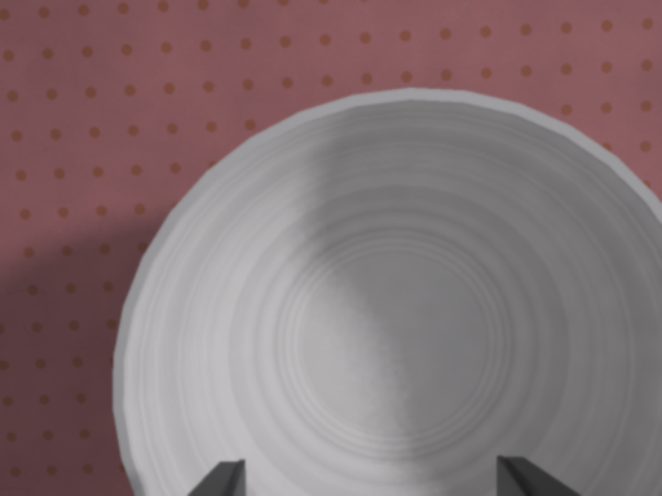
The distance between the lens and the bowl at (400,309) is 0.19 metres.
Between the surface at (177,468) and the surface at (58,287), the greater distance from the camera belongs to the surface at (58,287).
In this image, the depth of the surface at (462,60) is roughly 0.18 metres.
